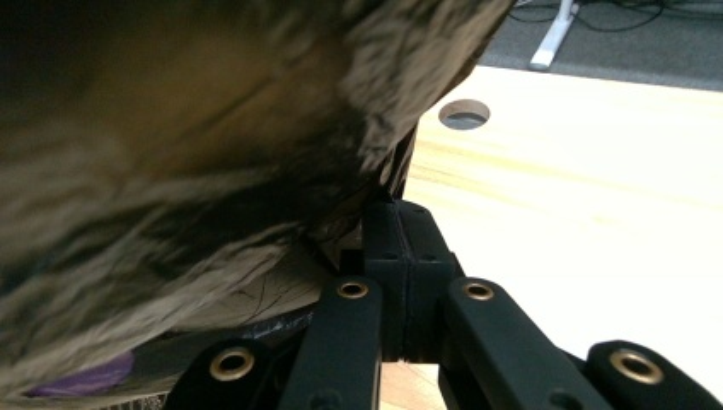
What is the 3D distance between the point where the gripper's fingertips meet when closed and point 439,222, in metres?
0.189

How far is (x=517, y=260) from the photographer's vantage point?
26.0 centimetres

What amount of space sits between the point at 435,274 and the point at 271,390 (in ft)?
0.127

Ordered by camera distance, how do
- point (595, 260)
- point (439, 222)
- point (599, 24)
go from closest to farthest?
point (595, 260)
point (439, 222)
point (599, 24)

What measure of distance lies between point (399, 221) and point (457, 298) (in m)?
0.032

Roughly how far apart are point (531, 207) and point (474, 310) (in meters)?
0.247

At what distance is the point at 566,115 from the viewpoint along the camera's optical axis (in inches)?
13.38

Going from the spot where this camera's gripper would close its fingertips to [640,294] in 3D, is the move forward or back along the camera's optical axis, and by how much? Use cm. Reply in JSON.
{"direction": "forward", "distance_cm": 11.8}

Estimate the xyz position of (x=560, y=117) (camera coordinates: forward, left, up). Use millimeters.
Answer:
(339, -183, 81)

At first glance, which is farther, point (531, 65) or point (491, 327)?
point (531, 65)

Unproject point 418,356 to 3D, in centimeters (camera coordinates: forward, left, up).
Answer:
(8.0, -1.2, -3.3)

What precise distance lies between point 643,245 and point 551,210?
2.39 inches

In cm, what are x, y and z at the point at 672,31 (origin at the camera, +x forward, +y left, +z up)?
(135.4, -114.5, 63.5)

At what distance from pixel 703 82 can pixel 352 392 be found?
5.264ft

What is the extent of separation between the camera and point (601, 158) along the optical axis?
0.302 meters

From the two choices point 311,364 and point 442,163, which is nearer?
point 311,364

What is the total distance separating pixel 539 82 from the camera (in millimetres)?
376

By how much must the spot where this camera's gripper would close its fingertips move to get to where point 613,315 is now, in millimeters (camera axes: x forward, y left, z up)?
(113, -146, -61)

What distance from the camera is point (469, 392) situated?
0.066 m

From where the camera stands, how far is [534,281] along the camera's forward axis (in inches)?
9.79

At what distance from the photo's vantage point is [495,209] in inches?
11.47

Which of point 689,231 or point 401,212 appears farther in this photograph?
point 689,231

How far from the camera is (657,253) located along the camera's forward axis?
0.244 metres

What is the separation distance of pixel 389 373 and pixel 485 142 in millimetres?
216

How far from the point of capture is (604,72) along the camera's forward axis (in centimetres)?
128.2

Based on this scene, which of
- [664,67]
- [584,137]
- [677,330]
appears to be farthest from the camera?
[664,67]

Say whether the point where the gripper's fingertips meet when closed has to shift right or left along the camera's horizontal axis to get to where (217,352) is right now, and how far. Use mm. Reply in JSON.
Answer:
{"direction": "left", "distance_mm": 32}
